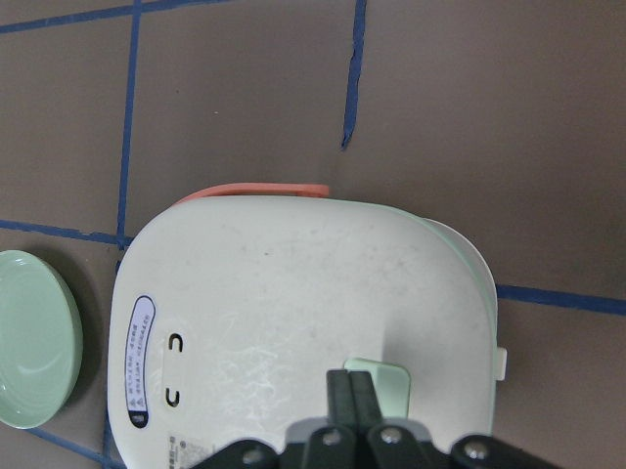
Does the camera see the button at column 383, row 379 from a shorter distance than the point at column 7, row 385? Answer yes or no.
yes

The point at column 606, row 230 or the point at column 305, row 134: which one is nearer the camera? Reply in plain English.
The point at column 606, row 230, by the look of it.

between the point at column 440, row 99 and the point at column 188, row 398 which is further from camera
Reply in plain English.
The point at column 440, row 99 is more distant.

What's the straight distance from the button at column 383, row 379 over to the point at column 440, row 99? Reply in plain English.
My estimate is 242 mm.

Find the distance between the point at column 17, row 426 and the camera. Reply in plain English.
Depth: 507 mm.

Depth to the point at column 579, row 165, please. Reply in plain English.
Depth: 305 mm.

